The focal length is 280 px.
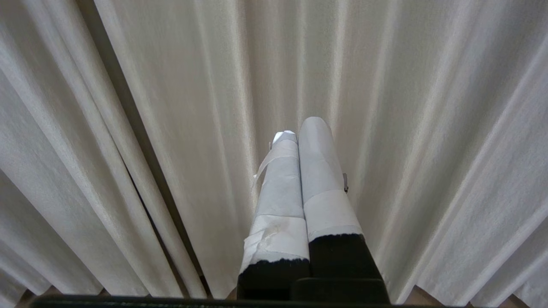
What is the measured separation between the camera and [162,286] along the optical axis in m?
0.91

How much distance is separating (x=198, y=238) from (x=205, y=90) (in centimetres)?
46.2

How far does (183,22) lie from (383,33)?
381mm

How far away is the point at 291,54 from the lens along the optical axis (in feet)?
1.88

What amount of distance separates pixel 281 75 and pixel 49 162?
1.893 ft

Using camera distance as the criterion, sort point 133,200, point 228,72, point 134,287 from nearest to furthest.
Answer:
point 228,72, point 133,200, point 134,287

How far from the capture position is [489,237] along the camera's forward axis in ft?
2.79

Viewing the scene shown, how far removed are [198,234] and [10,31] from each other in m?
0.62

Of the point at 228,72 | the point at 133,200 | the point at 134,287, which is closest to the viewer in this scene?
the point at 228,72

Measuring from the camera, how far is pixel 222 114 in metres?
0.65

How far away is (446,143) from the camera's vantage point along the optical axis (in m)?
0.60

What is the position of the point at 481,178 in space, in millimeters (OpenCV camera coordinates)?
(491, 56, 650)

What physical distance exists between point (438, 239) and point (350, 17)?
64.6cm

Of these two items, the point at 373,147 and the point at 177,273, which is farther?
the point at 177,273

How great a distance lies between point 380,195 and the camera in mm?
684

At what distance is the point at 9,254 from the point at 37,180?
1.748 ft

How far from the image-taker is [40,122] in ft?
1.72

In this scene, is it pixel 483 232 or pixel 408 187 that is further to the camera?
pixel 483 232

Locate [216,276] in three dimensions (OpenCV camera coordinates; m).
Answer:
(-0.211, 0.436, 0.982)

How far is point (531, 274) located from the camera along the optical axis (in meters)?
0.95

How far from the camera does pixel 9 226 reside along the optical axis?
0.76 metres

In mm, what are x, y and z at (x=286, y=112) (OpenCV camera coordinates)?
(26, -103, 659)
